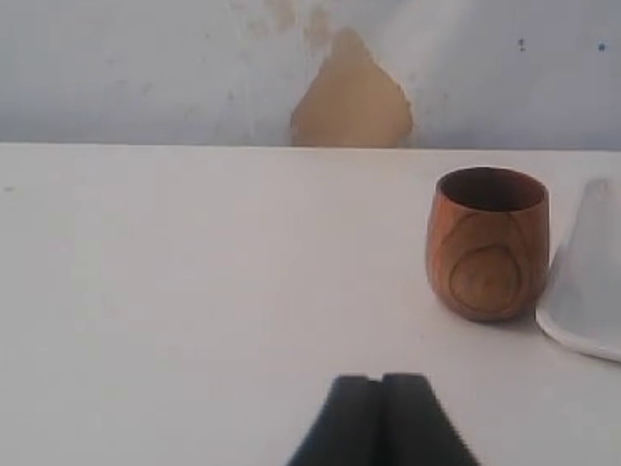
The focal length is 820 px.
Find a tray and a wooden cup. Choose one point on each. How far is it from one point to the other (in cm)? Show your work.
Tray: pixel (620, 301), depth ~ 44.1 cm
Wooden cup: pixel (489, 221), depth ~ 39.6 cm
Offset in the image plane ~ 8.8 cm
Depth offset = 44.1 - 39.6 = 4.5 cm
Distance = sqrt(offset in the image plane**2 + depth offset**2) = sqrt(8.8**2 + 4.5**2) = 9.9 cm
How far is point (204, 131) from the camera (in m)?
0.65
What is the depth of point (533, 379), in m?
0.38
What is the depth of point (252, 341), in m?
0.40
